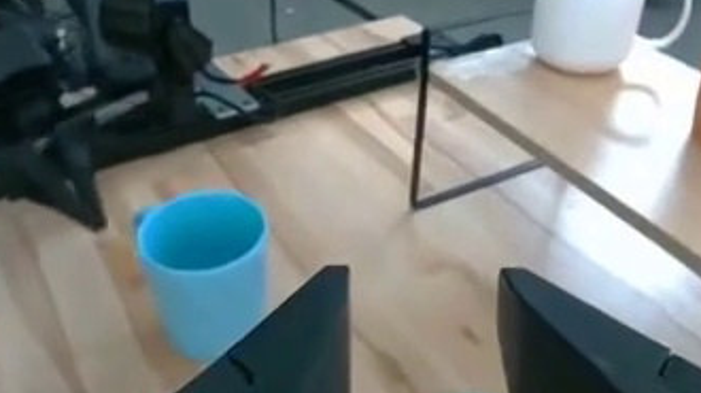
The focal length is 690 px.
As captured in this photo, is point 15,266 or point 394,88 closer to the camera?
point 15,266

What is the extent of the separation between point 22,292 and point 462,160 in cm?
42.2

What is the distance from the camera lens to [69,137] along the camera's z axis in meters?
0.473

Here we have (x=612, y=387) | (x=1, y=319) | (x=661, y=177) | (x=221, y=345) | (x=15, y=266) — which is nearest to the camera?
(x=612, y=387)

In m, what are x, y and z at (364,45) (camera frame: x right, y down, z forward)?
(0.020, -0.204, 0.924)

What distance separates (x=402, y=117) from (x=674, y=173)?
383 millimetres

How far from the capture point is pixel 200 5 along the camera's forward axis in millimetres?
3336

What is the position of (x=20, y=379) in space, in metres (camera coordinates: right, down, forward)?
(-0.229, 0.127, 0.488)

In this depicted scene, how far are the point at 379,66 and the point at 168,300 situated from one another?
48.3 centimetres

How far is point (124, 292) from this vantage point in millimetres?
557

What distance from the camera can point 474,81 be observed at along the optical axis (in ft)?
1.763

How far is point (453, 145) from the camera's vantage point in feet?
2.406

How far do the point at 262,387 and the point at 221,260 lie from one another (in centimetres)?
46.0

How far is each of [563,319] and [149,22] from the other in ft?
2.053

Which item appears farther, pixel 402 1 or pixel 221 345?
pixel 402 1

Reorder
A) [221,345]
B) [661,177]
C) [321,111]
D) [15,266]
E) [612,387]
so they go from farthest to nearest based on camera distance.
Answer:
1. [321,111]
2. [15,266]
3. [221,345]
4. [661,177]
5. [612,387]

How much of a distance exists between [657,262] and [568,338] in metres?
0.556

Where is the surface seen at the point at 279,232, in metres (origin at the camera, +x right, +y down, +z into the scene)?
(-0.062, 0.032, 0.616)

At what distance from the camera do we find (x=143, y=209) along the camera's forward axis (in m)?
0.644

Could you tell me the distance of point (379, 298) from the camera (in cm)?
54.8

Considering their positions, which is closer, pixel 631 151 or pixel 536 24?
pixel 631 151

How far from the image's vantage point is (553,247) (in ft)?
1.960

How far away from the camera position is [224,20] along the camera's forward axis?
3204 mm
